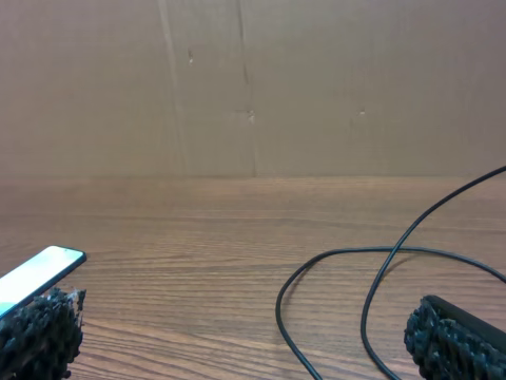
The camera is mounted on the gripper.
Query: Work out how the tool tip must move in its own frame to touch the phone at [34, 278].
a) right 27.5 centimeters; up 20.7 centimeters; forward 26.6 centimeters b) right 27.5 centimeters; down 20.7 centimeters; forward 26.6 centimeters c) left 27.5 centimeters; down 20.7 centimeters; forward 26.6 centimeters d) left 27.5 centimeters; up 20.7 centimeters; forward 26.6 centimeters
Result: c)
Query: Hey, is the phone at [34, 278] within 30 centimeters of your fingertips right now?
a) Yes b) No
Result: b)
